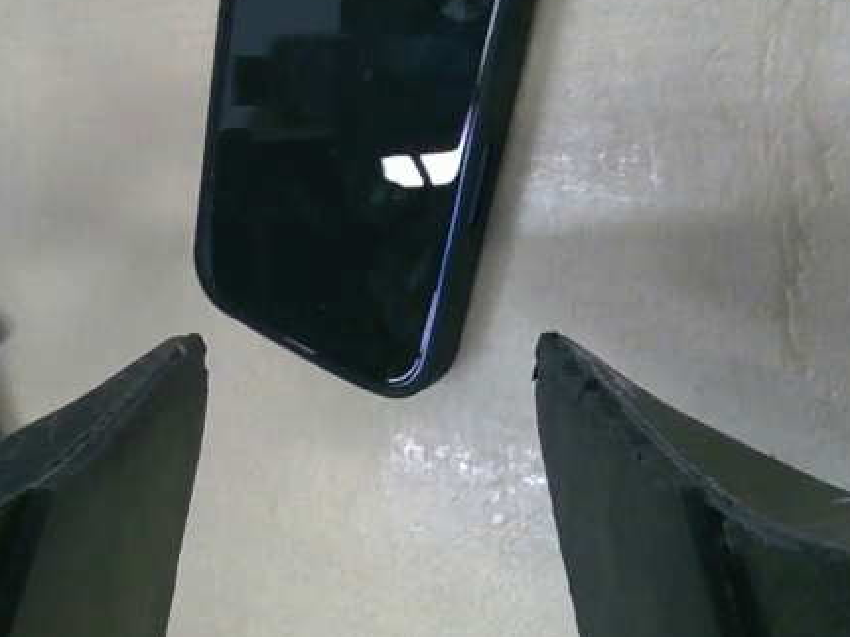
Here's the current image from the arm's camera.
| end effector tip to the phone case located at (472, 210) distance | 1.9 in |
